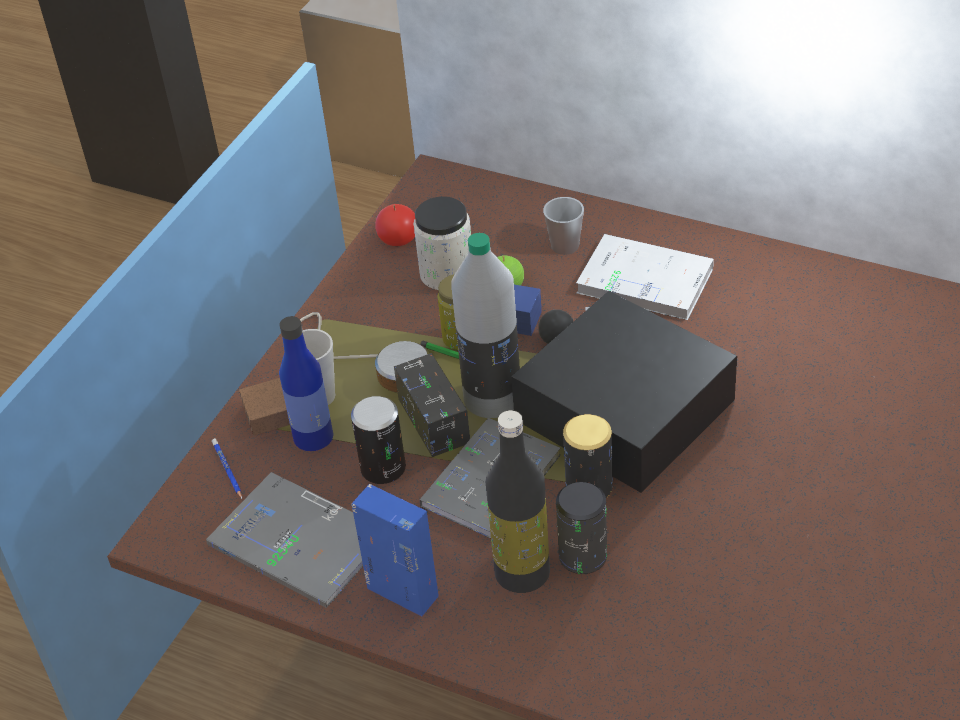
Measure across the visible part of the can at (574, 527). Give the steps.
Real size ≈ 6.5 cm
Edges: (557, 529), (606, 526)
Size in pixels = √((606 - 557)² + (529 - 526)²) = 49 px
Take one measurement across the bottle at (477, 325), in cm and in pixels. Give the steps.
Real size ≈ 8.5 cm
Edges: (456, 327), (516, 323)
Size in pixels = √((516 - 456)² + (327 - 323)²) = 60 px
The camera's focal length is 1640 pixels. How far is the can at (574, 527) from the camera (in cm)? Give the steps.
Depth = focal length × real size / size in pixels = 1640 × 6.5 / 49 = 217.6 cm
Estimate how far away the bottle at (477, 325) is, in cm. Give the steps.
Depth = focal length × real size / size in pixels = 1640 × 8.5 / 60 = 232.3 cm
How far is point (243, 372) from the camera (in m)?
2.944
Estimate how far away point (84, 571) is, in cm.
263.2
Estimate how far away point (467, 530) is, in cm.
228.5
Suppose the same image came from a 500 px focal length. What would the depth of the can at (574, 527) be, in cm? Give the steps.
Depth = focal length × real size / size in pixels = 500 × 6.5 / 49 = 66.3 cm
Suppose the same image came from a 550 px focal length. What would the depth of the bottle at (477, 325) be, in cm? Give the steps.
Depth = focal length × real size / size in pixels = 550 × 8.5 / 60 = 77.9 cm
